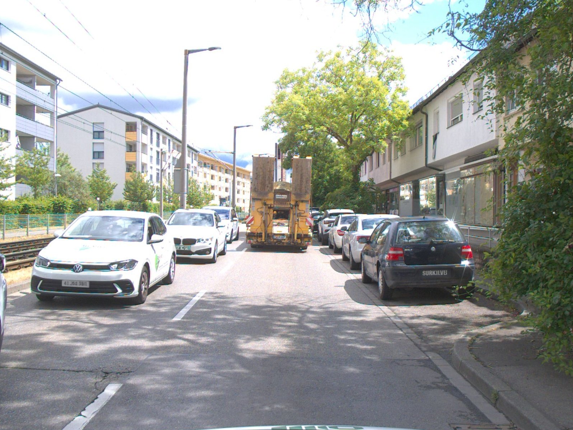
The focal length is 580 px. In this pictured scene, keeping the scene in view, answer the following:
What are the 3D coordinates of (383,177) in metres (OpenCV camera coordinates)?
(7.38, -2.72, 43.90)

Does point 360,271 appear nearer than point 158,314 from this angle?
No

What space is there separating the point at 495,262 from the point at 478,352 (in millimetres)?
934

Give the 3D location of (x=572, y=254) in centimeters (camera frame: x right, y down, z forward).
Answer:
(255, 34, 515)

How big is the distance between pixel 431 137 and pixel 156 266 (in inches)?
875

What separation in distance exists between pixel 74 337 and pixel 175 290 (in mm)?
4298

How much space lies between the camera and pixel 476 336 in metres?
6.79

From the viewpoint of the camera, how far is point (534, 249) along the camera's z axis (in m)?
5.56

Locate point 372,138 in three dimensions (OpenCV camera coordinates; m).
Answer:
(4.59, -3.87, 30.79)

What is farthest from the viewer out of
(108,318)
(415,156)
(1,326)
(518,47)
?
(415,156)

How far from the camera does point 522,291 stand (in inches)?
226

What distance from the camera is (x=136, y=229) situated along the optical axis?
10.7 metres

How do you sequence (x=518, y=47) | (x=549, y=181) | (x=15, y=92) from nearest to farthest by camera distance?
(x=518, y=47) → (x=549, y=181) → (x=15, y=92)

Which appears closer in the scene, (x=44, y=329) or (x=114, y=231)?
(x=44, y=329)

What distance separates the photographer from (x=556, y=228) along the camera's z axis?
17.8 ft

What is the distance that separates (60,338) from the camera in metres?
6.93

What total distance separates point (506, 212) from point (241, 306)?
495 cm

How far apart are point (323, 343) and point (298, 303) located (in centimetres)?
300

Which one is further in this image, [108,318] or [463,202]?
[463,202]

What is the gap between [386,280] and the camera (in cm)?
1050

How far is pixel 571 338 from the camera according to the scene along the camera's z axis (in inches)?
233

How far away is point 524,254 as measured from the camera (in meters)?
5.65

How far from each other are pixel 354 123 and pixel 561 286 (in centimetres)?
2595
